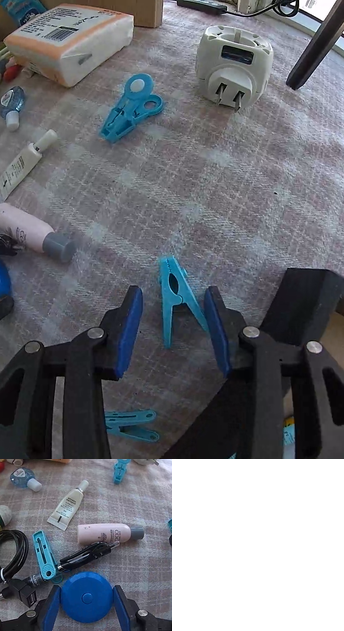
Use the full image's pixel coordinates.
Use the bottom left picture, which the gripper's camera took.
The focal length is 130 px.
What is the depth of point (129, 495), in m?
0.150
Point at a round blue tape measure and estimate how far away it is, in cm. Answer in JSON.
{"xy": [87, 597], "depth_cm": 10.4}
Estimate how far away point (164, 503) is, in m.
0.154
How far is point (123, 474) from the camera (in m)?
0.142
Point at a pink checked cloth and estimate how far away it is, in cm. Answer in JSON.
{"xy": [142, 500], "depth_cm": 15.1}
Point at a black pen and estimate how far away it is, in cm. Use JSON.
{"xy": [87, 552], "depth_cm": 11.3}
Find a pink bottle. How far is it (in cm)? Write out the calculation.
Location: (106, 535)
Endpoints: (109, 523), (111, 543)
Apparent size = sqrt((111 - 109)^2 + (543 - 523)^2) = 20 px
Physical size ≈ 1.9 cm
Depth = focal length * physical size / apparent size = 130 * 1.9 / 20 = 12.3 cm
